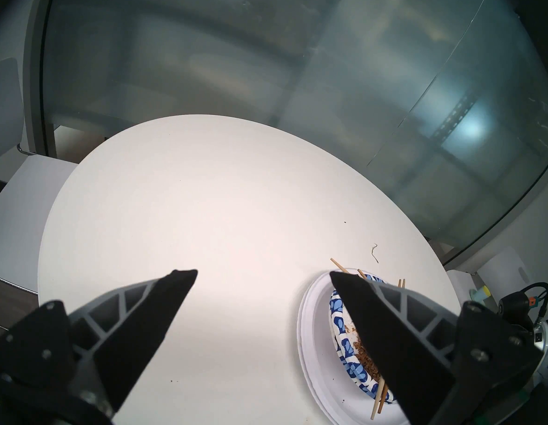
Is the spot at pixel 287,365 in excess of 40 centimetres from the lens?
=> no
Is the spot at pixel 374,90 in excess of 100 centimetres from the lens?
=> no
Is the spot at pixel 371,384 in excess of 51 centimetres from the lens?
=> no
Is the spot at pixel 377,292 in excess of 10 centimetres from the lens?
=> no
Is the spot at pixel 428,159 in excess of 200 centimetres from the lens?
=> no
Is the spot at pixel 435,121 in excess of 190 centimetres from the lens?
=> no
